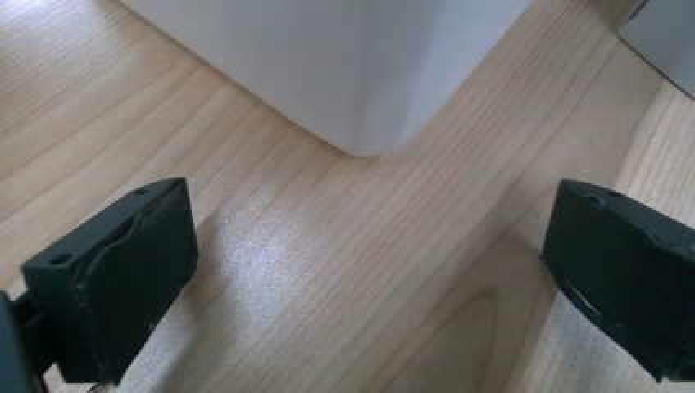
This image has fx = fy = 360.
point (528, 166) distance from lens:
0.114 m.
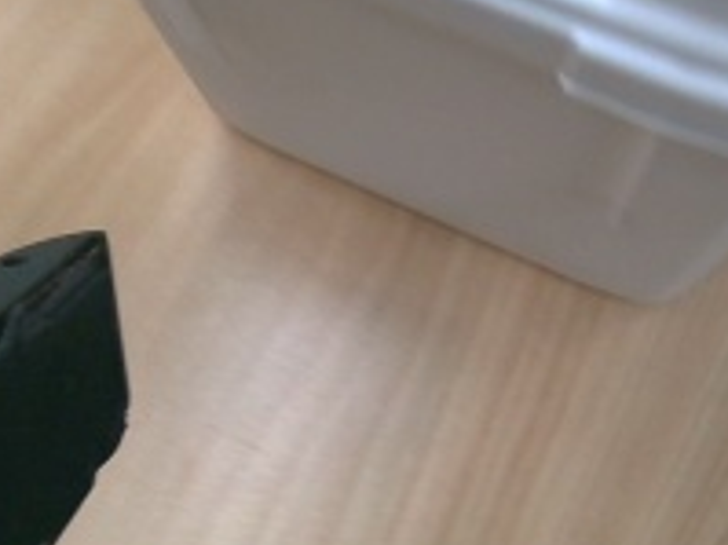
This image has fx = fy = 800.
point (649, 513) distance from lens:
0.211 m.
